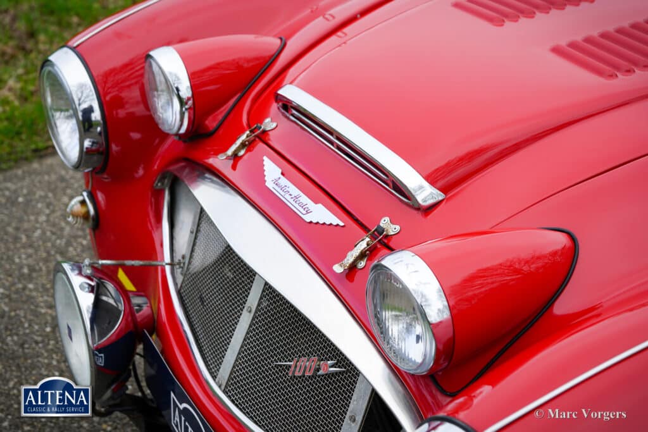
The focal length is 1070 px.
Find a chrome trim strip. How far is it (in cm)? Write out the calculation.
Position in the image: (362, 146)
Edges: (281, 86), (437, 202)
Size in pixels = sqrt((437 - 281)^2 + (202 - 86)^2) = 194 px
Real size ≈ 25.9 cm
Depth = focal length * real size / size in pixels = 1070 * 25.9 / 194 = 142.9 cm
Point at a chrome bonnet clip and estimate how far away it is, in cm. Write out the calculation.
Position in the image: (367, 245)
Edges: (335, 272), (392, 222)
Size in pixels = sqrt((392 - 335)^2 + (272 - 222)^2) = 76 px
Real size ≈ 9.5 cm
Depth = focal length * real size / size in pixels = 1070 * 9.5 / 76 = 133.8 cm
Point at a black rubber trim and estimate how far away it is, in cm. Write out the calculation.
Position in the image: (526, 326)
Edges: (454, 396), (578, 246)
Size in pixels = sqrt((578 - 454)^2 + (396 - 246)^2) = 195 px
Real size ≈ 23.1 cm
Depth = focal length * real size / size in pixels = 1070 * 23.1 / 195 = 126.8 cm
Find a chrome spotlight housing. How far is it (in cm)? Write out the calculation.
Position in the image: (98, 328)
Edges: (80, 264), (113, 401)
Size in pixels = sqrt((113 - 80)^2 + (401 - 264)^2) = 141 px
Real size ≈ 21.6 cm
Depth = focal length * real size / size in pixels = 1070 * 21.6 / 141 = 163.9 cm
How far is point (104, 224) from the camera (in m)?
1.862
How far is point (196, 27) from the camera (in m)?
1.799
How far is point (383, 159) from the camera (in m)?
1.414
